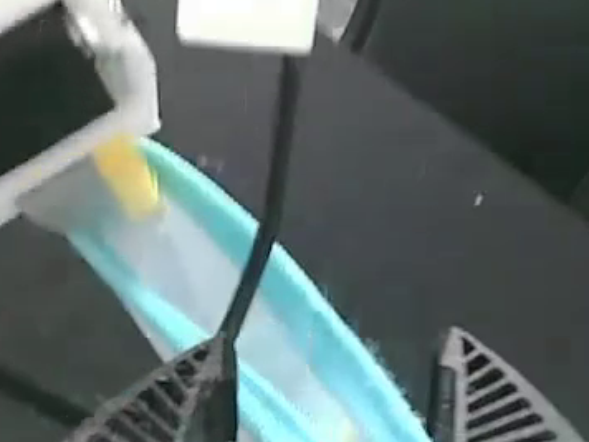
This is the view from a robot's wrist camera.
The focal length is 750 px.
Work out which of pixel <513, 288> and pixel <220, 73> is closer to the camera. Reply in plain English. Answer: Of the two, pixel <513, 288> and pixel <220, 73>, the one nearest the camera is pixel <513, 288>.
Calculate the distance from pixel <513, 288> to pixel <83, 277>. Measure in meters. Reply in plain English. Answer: In the real scene, pixel <513, 288> and pixel <83, 277> are separated by 0.250 m, point to point.
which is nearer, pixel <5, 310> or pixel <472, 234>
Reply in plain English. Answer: Out of pixel <5, 310> and pixel <472, 234>, closest to the camera is pixel <5, 310>.
